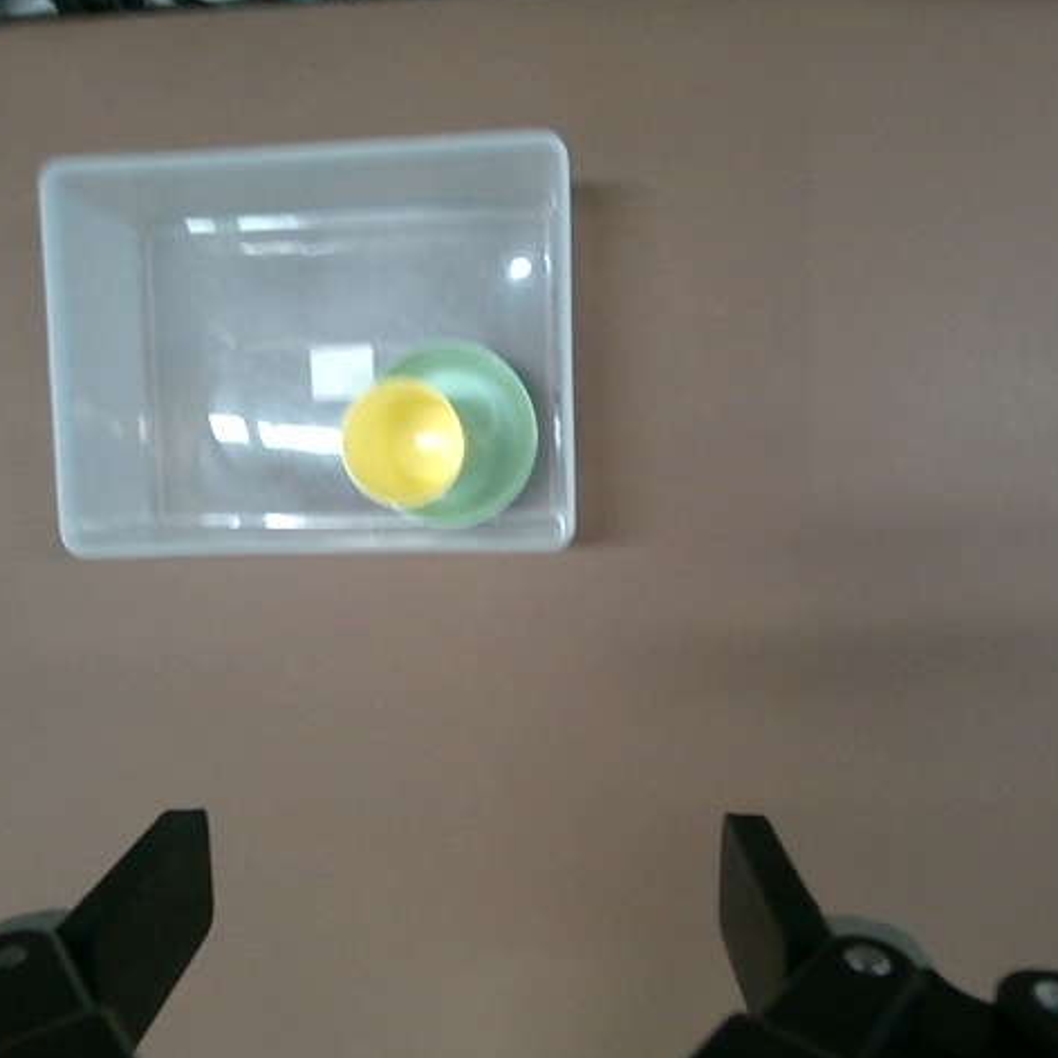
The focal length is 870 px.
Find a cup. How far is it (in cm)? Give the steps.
Location: (404, 440)
Endpoints: (356, 398), (447, 488)
Apparent size = √((447 - 356)² + (488 - 398)²) = 128 px
Physical size ≈ 7.3 cm
Depth = focal length × physical size / apparent size = 870 × 7.3 / 128 = 49.6 cm
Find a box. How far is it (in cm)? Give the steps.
Location: (101, 350)
Endpoints: (304, 146), (312, 552)
Apparent size = √((312 - 304)² + (552 - 146)²) = 406 px
Physical size ≈ 26.1 cm
Depth = focal length × physical size / apparent size = 870 × 26.1 / 406 = 55.9 cm
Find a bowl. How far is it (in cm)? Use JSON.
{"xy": [498, 427], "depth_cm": 55.4}
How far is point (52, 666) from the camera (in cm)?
65.1
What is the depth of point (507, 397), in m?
0.56
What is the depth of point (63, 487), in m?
0.55
